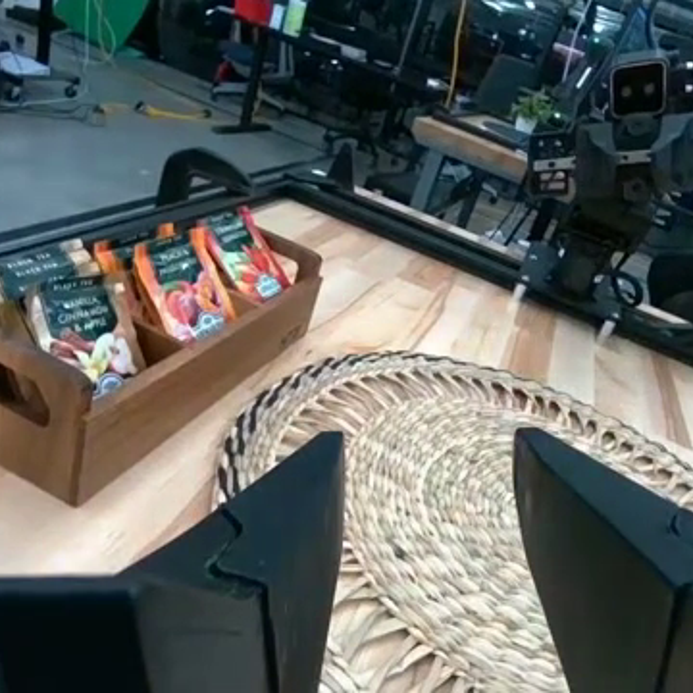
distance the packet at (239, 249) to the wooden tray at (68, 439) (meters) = 0.197
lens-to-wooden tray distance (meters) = 0.268
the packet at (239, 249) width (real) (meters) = 0.065
